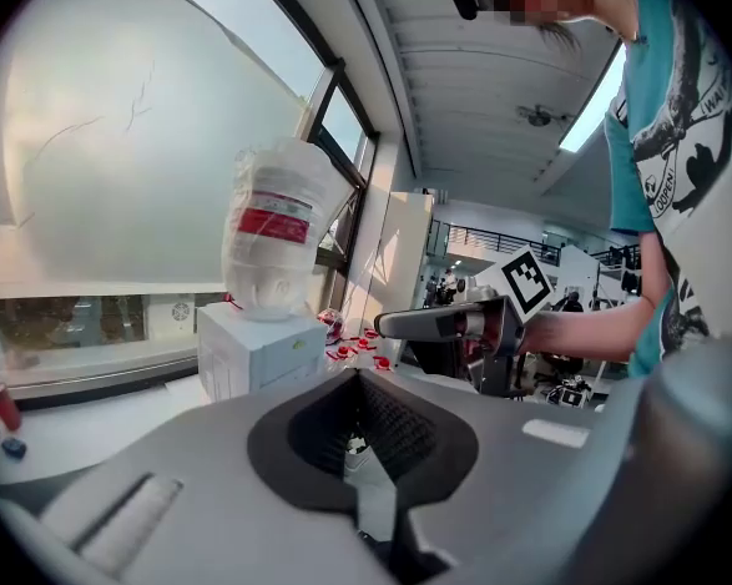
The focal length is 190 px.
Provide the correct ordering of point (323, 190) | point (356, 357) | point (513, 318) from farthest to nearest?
point (356, 357) > point (323, 190) > point (513, 318)

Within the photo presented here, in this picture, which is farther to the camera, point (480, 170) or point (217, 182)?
point (480, 170)

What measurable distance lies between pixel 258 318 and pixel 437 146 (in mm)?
2799

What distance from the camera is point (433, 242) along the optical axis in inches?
83.34

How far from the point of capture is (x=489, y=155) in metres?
1.852

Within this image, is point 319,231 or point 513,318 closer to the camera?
point 513,318

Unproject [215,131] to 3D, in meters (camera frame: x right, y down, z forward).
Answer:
(-0.634, -0.677, 0.496)

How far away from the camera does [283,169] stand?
34.5cm

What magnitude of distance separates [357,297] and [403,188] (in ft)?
4.853

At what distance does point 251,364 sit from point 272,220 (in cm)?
31.0

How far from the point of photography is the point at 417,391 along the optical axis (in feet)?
0.257

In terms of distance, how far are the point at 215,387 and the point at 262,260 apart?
1.311 ft

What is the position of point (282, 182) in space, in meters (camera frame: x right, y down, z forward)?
(-0.183, -0.242, 0.355)

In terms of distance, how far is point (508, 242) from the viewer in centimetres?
534.3

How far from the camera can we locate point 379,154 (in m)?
1.678

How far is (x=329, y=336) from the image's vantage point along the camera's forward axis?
1454 millimetres

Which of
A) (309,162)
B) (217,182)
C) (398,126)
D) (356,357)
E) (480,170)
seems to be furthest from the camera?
(480,170)

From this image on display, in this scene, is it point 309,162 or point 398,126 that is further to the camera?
point 398,126

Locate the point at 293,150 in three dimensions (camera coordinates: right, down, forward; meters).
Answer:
(-0.158, -0.314, 0.335)

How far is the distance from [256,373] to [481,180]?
3500 millimetres

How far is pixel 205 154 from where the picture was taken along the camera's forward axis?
50.6cm

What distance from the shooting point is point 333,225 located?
71.28 inches

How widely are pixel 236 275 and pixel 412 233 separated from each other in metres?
1.521
